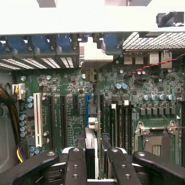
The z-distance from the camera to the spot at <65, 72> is 24.8 cm.
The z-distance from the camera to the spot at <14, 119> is 22.8 cm.
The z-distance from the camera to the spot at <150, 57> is 22.9 cm.
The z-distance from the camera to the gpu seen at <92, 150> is 12.4 cm.
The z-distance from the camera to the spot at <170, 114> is 26.4 cm.
